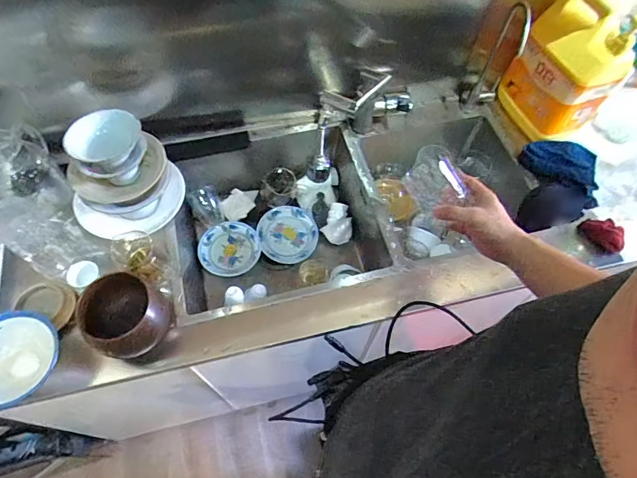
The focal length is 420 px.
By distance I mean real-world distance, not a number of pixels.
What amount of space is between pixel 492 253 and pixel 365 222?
492 mm

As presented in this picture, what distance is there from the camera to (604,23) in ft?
2.61

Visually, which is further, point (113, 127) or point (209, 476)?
point (209, 476)

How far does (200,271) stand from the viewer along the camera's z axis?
1012 mm

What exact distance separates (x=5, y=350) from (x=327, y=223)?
2.269 ft

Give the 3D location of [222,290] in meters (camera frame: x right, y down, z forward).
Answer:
(-0.231, 0.124, 1.018)

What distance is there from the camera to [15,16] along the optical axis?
71.4cm

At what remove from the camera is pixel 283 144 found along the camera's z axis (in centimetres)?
105.6

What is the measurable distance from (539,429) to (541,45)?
94.0cm

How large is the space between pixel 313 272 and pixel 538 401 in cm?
81.4

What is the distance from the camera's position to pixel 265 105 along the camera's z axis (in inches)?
62.19

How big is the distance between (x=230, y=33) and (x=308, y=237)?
66.1 cm

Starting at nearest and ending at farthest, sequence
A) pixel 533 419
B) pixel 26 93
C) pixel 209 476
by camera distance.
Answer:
pixel 533 419, pixel 26 93, pixel 209 476

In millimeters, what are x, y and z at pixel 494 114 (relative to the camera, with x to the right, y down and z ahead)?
(437, -311, 1053)

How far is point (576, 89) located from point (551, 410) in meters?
0.84

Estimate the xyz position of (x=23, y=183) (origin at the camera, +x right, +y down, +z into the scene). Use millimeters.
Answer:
(-556, -105, 796)

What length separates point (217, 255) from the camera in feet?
3.48

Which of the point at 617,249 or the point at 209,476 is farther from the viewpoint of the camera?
the point at 209,476

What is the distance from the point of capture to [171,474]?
1.41 m

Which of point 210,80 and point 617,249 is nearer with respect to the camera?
point 617,249

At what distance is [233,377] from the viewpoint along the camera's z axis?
1041mm

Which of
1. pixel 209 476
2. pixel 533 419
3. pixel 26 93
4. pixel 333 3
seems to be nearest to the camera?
pixel 533 419

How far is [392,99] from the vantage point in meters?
0.96
